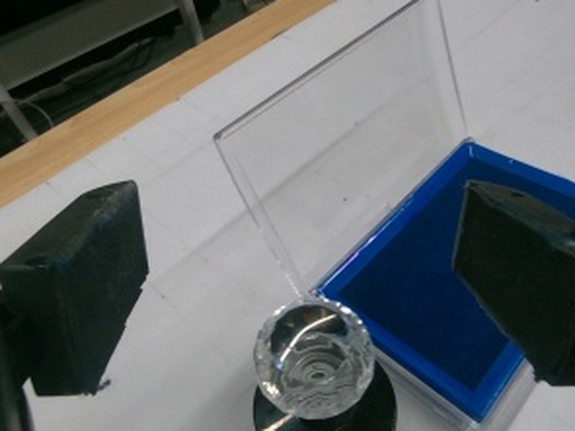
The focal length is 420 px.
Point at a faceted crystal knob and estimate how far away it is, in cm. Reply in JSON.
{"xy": [314, 352], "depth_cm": 11.7}
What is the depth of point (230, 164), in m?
0.163
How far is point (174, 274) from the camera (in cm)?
23.1
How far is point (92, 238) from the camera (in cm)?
7.9
